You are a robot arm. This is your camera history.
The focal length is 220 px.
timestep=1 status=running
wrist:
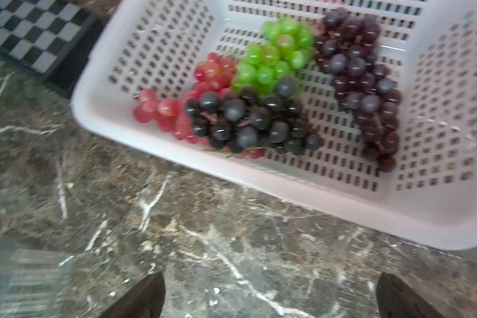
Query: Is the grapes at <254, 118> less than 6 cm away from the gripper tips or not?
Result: no
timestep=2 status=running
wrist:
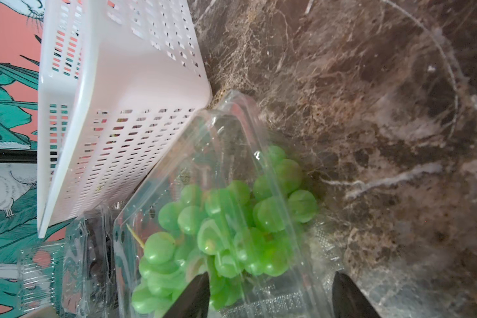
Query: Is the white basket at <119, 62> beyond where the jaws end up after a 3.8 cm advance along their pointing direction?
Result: yes
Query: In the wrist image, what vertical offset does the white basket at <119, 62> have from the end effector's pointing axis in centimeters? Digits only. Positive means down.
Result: -7.9
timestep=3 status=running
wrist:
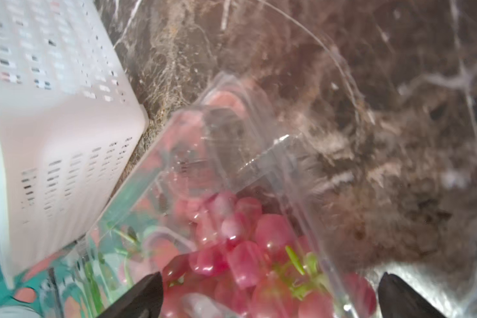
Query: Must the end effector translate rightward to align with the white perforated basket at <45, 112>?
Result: no
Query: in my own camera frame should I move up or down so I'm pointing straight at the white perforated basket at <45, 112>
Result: up
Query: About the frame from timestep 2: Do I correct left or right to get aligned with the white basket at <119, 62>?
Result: left
